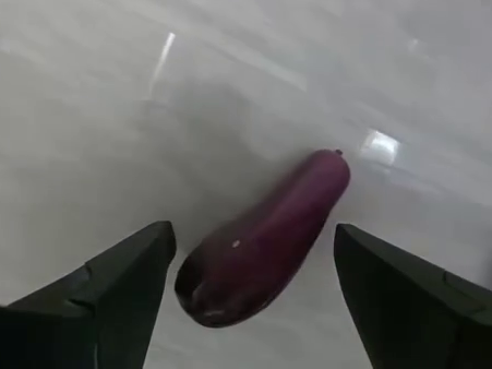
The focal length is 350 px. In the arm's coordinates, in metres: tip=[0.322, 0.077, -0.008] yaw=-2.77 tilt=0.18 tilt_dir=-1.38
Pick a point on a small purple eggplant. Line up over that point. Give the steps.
Small purple eggplant: at (239, 269)
Spot straight below the gripper: (254, 234)
Error right in the image ≈ -0.007 m
Error up in the image ≈ -0.004 m
Image right, in the arm's axes = (cos(yaw), sin(yaw)) = (cos(-2.77), sin(-2.77)) = (-0.932, -0.363)
Image up, in the arm's axes = (-sin(yaw), cos(yaw)) = (0.363, -0.932)
Move = error right × image right + error up × image up = -0.007 × (-0.932, -0.363) + (-0.004) × (0.363, -0.932) = (0.005, 0.006) m
Target = tip + move = (0.322, 0.077) + (0.005, 0.006) = (0.327, 0.083) m
Length of the move = √(0.005² + 0.006²) = 0.008 m
Lined up already (within 0.02 m)? 0.008 < 0.02, so yes
